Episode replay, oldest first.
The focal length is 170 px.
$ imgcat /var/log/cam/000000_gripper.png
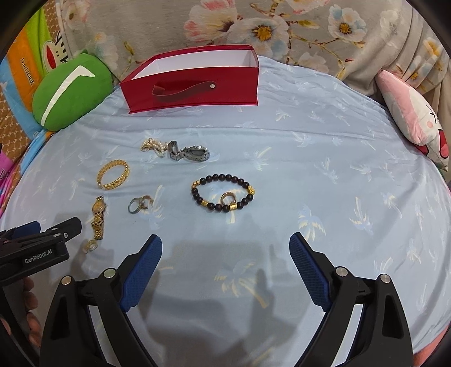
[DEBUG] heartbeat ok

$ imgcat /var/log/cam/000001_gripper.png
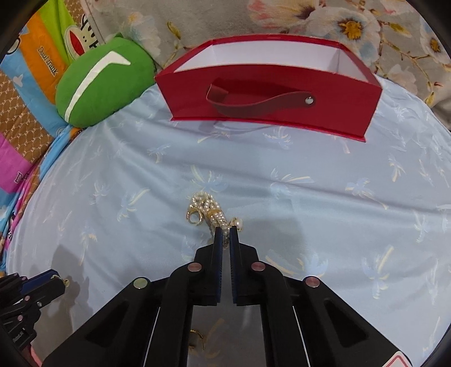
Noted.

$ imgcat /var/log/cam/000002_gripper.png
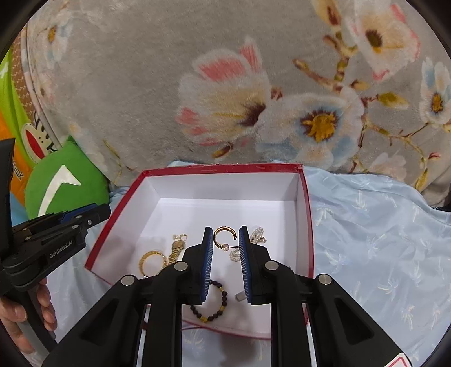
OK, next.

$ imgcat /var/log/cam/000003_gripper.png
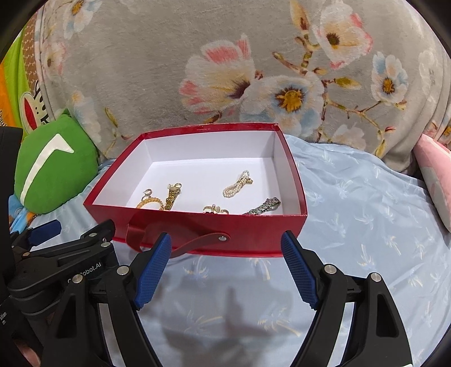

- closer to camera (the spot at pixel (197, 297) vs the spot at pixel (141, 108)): The spot at pixel (197, 297).
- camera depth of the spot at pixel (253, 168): 15.0 inches.
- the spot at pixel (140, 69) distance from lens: 11.9 inches.
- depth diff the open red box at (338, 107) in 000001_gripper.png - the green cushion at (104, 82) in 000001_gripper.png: -6.8 inches.
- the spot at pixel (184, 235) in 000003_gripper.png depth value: 8.6 inches.
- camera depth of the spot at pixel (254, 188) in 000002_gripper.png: 12.6 inches.
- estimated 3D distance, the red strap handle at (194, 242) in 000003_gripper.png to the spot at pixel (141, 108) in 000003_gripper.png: 14.7 inches.
